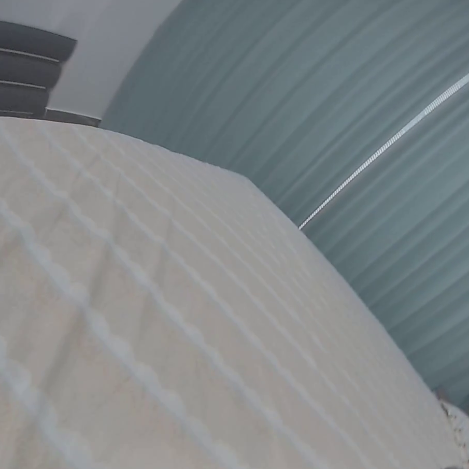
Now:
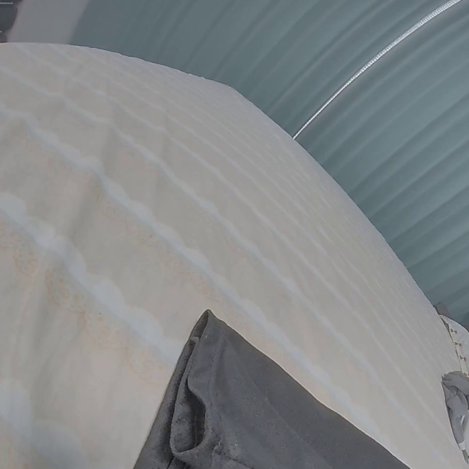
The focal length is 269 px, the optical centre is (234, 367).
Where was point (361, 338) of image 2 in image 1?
[344, 459]
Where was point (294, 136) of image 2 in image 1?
[300, 227]
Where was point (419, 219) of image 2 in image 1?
[419, 305]
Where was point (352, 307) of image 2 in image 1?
[338, 424]
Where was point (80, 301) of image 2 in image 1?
[49, 460]
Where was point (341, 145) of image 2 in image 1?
[345, 234]
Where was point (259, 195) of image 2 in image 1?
[252, 309]
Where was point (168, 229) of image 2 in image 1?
[147, 369]
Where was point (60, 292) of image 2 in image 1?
[31, 449]
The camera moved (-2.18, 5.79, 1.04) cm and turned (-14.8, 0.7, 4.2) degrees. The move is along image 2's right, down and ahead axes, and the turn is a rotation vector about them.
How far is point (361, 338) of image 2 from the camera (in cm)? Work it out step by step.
In image 1: (344, 459)
Lens distortion: too large to triangulate
Depth by eye ≈ 32.0 cm
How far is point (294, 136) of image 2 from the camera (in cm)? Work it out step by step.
In image 1: (300, 227)
Lens distortion: too large to triangulate
Depth by eye ≈ 108.9 cm
